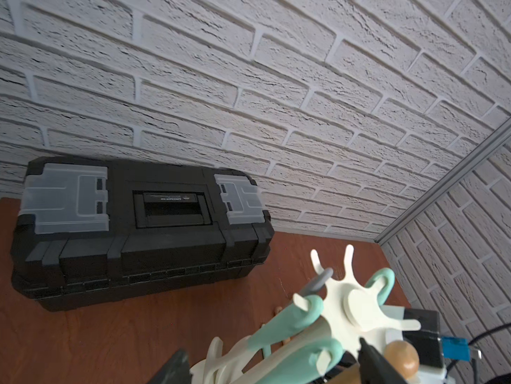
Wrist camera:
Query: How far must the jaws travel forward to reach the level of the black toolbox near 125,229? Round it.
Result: 26 cm
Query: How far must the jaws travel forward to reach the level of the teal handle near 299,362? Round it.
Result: 4 cm
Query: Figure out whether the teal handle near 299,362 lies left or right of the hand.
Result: right
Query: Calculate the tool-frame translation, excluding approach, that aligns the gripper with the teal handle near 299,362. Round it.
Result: right: 2 cm, then down: 7 cm
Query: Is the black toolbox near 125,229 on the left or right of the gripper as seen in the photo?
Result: left
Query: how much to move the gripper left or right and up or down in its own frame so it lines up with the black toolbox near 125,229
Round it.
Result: left: 23 cm, then down: 9 cm
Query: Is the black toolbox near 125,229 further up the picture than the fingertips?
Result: yes
